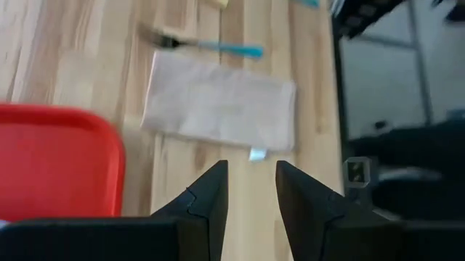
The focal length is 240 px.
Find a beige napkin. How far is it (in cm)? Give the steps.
Position in the image: (213, 102)
Endpoints: (148, 88), (293, 115)
Apparent span = √((293 − 148)² + (115 − 88)²) = 147 px
True span ≈ 24.1 cm
Depth = focal length × true span / apparent span = 240 × 24.1 / 147 = 39.3 cm
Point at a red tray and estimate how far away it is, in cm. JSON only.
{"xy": [62, 151], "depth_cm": 29.7}
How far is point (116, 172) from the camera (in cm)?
29.4
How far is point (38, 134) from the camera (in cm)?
29.3
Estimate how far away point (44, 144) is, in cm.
29.3
